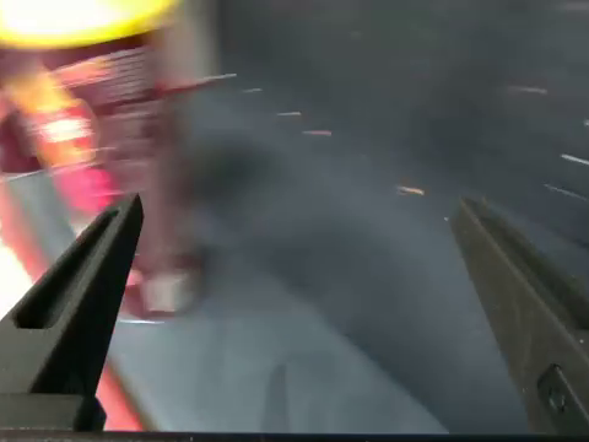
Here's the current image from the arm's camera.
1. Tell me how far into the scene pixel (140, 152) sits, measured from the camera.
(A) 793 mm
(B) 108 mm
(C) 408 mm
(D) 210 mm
D
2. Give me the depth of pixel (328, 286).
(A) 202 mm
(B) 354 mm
B
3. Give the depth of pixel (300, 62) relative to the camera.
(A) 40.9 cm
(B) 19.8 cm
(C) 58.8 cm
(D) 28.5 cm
A
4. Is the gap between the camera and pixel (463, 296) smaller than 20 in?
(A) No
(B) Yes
B
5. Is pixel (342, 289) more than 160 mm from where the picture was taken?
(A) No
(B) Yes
B
